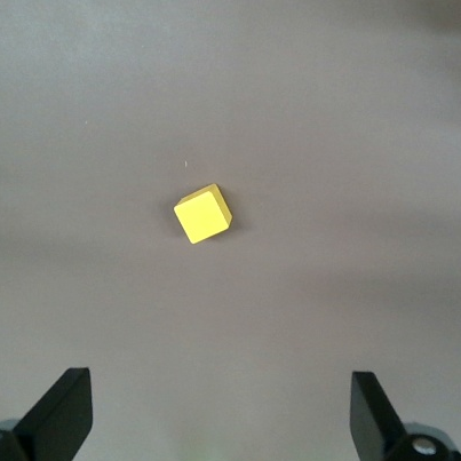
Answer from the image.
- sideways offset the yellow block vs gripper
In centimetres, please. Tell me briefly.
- Roughly 4.4 centimetres to the left.
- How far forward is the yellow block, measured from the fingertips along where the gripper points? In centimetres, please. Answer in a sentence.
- It's 35.4 centimetres.
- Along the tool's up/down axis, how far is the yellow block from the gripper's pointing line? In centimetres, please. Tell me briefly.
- Should be 2.7 centimetres up.
